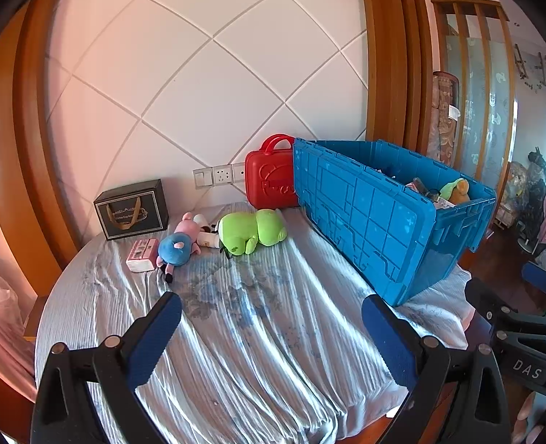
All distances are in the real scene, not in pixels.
Question: distance point 315,239 and point 96,146
Answer: Approximately 92.0 centimetres

Question: How far into the scene is point 163,156, counting from the camera?
Answer: Approximately 78.8 centimetres

Question: How much is the distance from point 392,93 to point 317,265?
Answer: Approximately 93.7 centimetres

Question: I want to know how far point 317,265 is from the camera.
Answer: Approximately 62.4 centimetres

Question: How far from the camera would you say point 326,79 is?
Answer: Approximately 85.8 centimetres

Question: Point 249,107 — depth?
Answer: Approximately 82.2 centimetres

